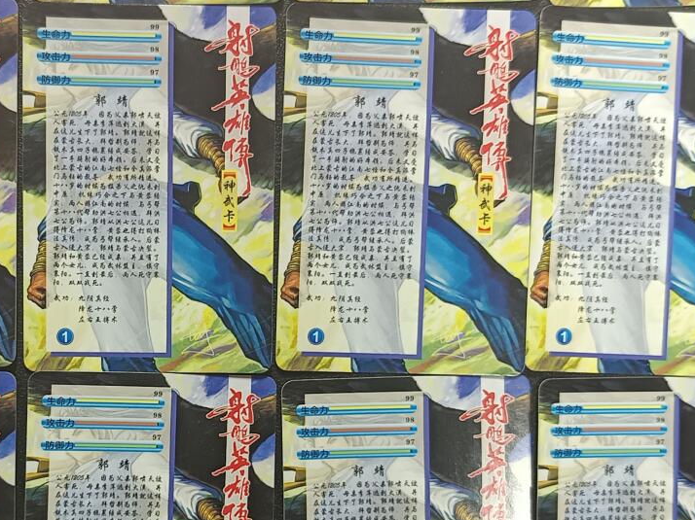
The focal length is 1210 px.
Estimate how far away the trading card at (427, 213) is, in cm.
29.1
